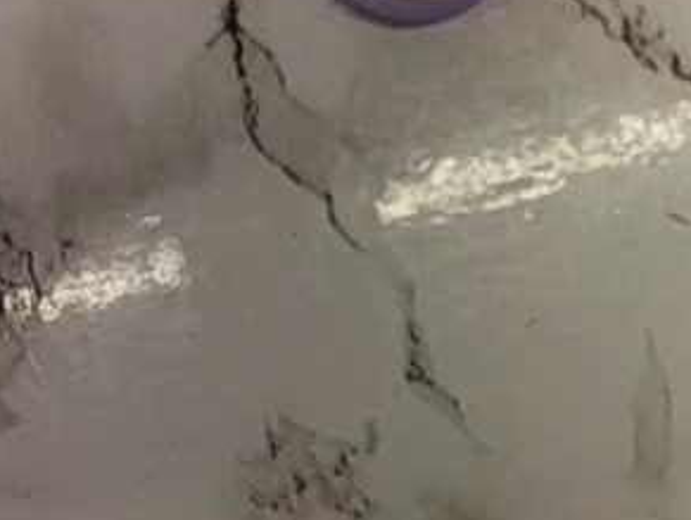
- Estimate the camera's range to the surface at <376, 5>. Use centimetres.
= 8.5
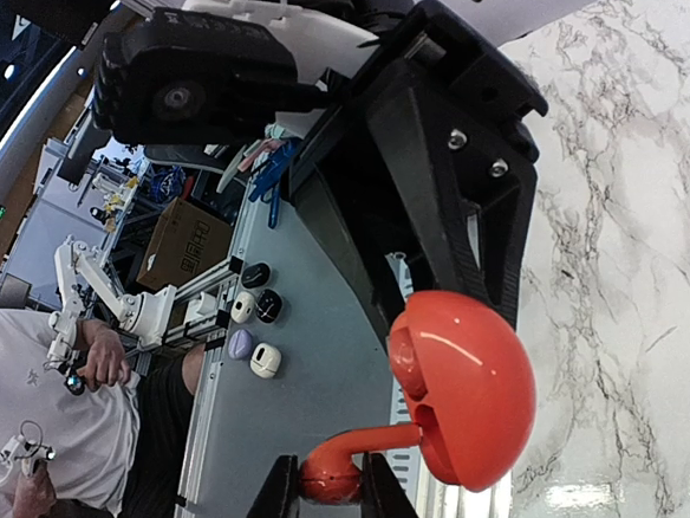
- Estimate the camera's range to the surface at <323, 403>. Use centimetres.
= 44.4
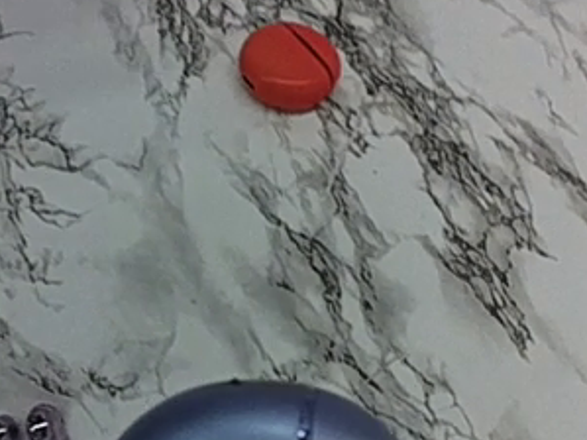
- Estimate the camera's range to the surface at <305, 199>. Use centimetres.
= 30.6
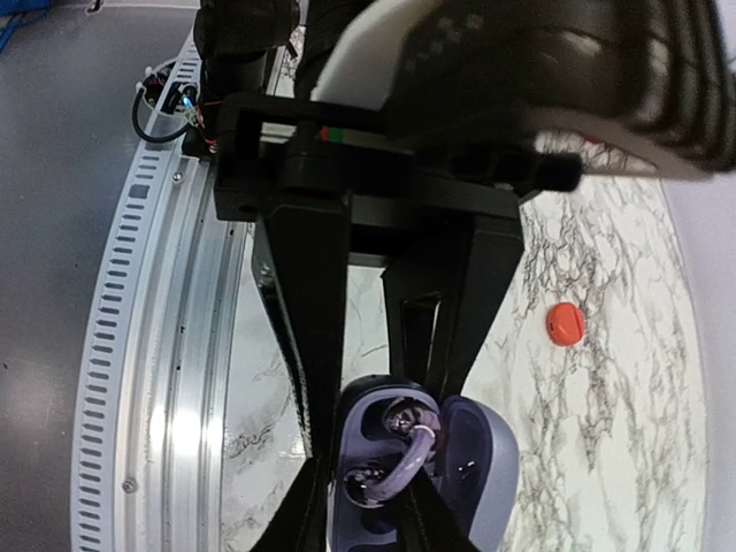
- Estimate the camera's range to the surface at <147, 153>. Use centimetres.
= 34.2
